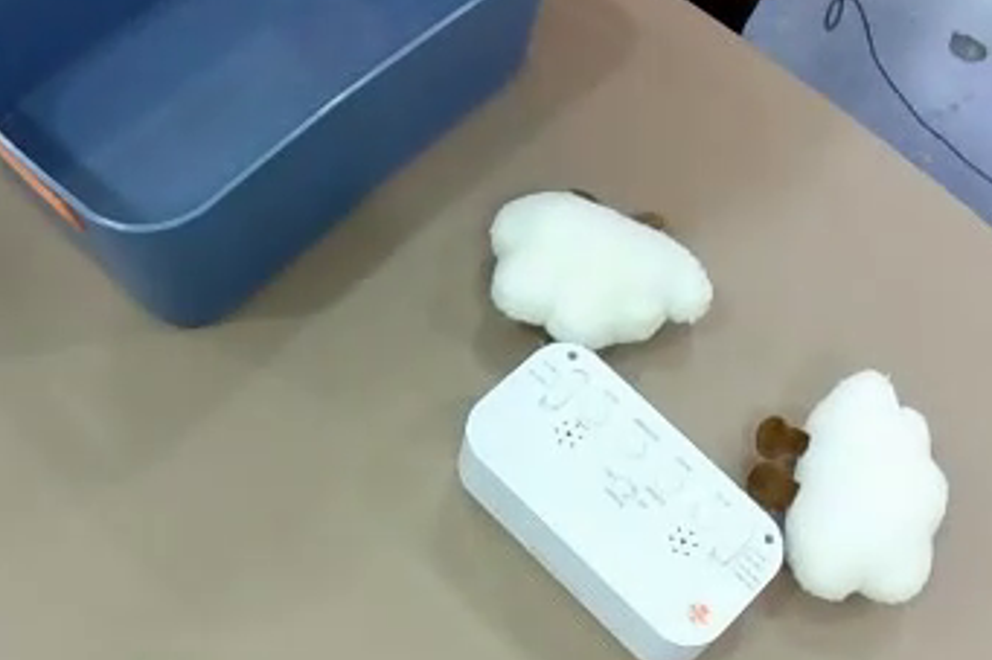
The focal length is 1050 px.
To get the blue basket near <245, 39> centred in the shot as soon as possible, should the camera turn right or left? left
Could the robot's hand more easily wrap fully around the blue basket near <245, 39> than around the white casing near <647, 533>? no
